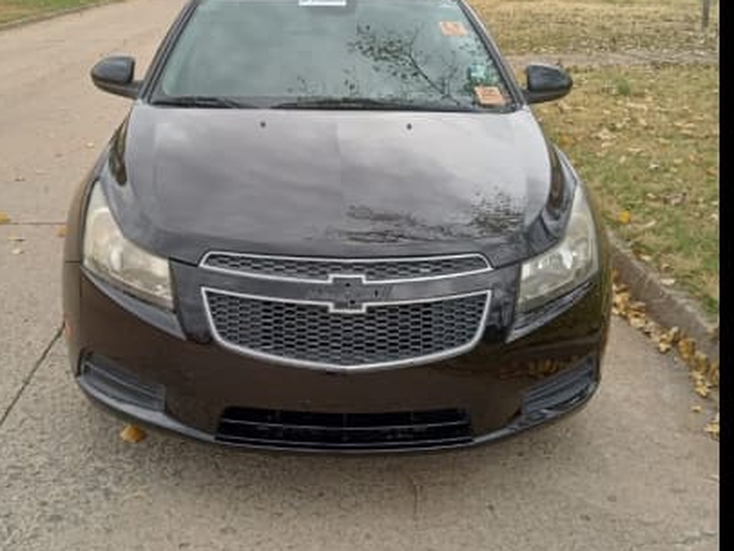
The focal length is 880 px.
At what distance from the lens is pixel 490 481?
9.40ft

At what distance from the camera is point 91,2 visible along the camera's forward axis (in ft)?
84.8

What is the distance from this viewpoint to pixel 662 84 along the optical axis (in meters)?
9.94

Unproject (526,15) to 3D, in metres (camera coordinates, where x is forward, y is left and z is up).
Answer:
(19.88, -3.64, 5.93)

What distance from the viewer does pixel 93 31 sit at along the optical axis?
1790cm

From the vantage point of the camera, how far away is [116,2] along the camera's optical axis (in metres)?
27.9

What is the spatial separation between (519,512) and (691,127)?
5.69m

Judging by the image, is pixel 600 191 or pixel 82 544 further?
pixel 600 191

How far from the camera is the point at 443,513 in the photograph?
270 centimetres

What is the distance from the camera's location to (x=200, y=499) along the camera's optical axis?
2.70m

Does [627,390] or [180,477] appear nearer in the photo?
[180,477]

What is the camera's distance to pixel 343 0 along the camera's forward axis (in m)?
4.22

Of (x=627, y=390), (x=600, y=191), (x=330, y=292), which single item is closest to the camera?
(x=330, y=292)

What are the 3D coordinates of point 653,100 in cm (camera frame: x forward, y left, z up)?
(890, -287, 176)

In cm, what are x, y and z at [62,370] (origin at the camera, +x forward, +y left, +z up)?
(347, 121, -38)

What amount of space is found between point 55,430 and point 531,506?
162 cm

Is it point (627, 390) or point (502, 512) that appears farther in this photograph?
point (627, 390)

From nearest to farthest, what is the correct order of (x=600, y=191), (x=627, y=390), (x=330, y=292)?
(x=330, y=292) → (x=627, y=390) → (x=600, y=191)

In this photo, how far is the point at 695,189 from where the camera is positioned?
566 cm

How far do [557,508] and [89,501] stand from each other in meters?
1.41

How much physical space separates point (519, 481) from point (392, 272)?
868 mm

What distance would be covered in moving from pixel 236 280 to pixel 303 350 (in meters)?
0.27

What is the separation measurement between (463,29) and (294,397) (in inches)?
93.2
